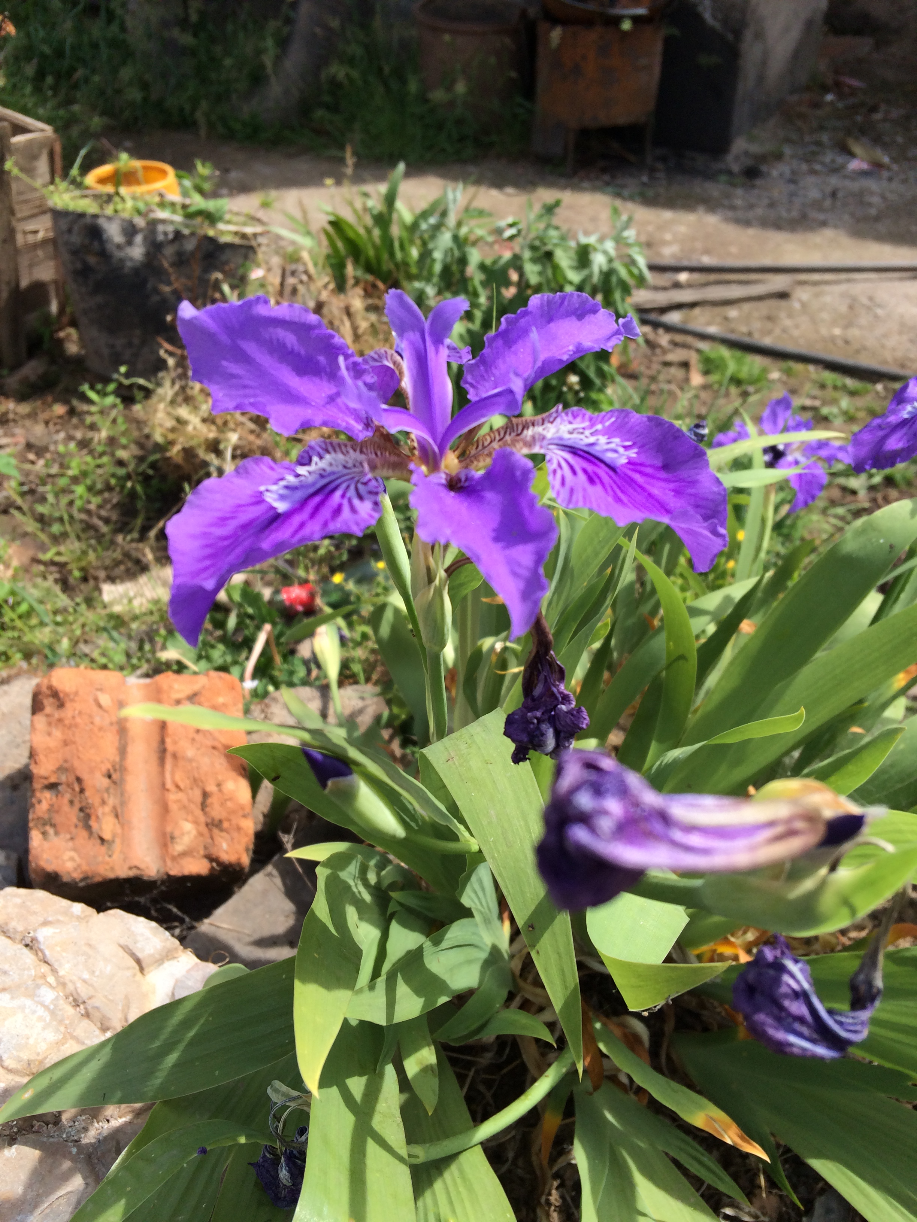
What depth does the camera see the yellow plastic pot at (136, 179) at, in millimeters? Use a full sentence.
From the viewpoint of this photo, the yellow plastic pot at (136, 179) is 1971 millimeters away.
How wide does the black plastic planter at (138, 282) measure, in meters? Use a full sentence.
Measured across, the black plastic planter at (138, 282) comes to 0.240 meters.
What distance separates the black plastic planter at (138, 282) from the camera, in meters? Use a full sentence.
The distance between the lens and the black plastic planter at (138, 282) is 1.685 meters.
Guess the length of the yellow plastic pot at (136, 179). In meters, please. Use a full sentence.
Along its longest axis, the yellow plastic pot at (136, 179) measures 0.136 meters.
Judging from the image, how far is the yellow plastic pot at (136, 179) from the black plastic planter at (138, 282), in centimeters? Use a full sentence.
The Euclidean distance from the yellow plastic pot at (136, 179) to the black plastic planter at (138, 282) measures 37.3 centimeters.
